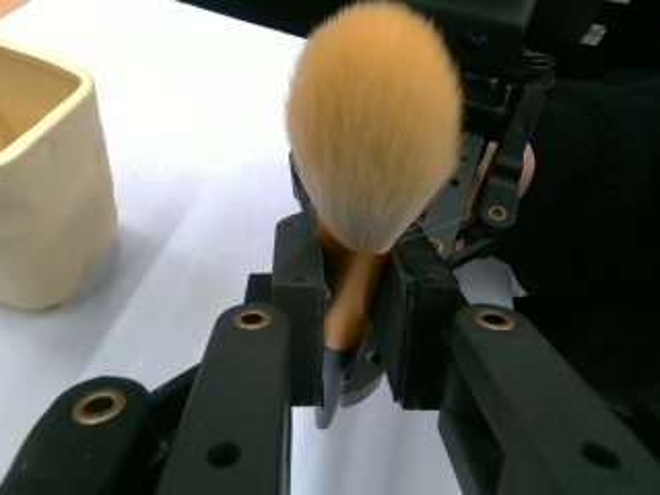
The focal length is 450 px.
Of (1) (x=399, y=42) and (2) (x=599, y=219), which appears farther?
(2) (x=599, y=219)

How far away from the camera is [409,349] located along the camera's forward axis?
0.080m

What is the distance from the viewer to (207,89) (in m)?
0.398

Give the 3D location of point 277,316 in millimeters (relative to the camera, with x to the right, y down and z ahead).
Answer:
(-9, 11, 74)

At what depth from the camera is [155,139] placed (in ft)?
1.137

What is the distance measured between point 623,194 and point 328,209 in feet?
0.731

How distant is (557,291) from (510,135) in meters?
0.188

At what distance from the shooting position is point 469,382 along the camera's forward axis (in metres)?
0.068

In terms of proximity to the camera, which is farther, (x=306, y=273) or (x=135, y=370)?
(x=135, y=370)

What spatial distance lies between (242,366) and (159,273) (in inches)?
9.18

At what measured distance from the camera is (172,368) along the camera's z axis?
0.241 m

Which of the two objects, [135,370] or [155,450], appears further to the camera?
[135,370]

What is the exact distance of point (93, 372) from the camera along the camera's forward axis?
0.230 meters

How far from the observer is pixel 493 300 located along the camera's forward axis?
0.324 m

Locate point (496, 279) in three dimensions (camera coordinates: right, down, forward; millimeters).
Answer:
(121, 24, 336)

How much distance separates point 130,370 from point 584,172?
0.260m

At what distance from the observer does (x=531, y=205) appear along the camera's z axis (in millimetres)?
239

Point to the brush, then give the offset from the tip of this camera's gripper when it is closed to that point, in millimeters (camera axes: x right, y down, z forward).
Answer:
(353, 271), offset (2, 3, -24)
